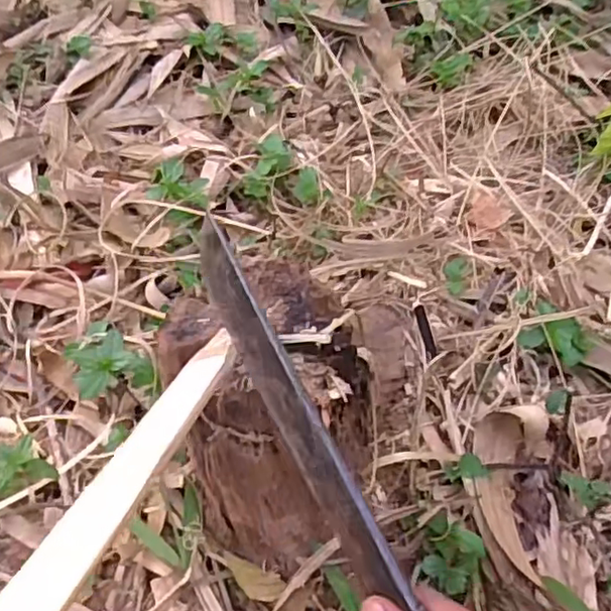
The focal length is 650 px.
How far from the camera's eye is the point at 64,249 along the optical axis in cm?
81.5

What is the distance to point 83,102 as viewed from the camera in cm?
94.3

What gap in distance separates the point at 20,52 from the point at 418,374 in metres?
0.794

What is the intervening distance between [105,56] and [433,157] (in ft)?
1.745

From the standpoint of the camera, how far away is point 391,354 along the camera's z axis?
57.2cm

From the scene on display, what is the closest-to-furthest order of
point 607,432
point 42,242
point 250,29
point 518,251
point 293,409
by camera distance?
point 293,409 < point 607,432 < point 518,251 < point 42,242 < point 250,29

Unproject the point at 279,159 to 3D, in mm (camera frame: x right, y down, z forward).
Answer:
(-31, -175, 779)

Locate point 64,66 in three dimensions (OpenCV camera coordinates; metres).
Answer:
(-0.366, -0.363, 0.983)

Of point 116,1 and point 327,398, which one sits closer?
point 327,398

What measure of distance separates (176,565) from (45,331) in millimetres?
345

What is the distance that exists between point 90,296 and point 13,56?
1.548ft

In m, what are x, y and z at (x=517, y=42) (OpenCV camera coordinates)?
(0.290, -0.358, 0.884)

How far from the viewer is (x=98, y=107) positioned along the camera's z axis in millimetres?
937

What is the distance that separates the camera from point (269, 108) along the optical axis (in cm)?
90.7

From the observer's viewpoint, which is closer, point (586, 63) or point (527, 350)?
point (527, 350)

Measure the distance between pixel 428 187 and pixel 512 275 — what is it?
0.590 feet

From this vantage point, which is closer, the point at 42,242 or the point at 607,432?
the point at 607,432

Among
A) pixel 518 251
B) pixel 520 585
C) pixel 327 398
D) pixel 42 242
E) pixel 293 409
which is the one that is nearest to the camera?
pixel 293 409

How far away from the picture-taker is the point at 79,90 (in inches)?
37.65

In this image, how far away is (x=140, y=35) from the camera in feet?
3.402

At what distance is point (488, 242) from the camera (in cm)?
70.7

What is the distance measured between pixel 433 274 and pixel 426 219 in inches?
2.78

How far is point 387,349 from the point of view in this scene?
57.0cm
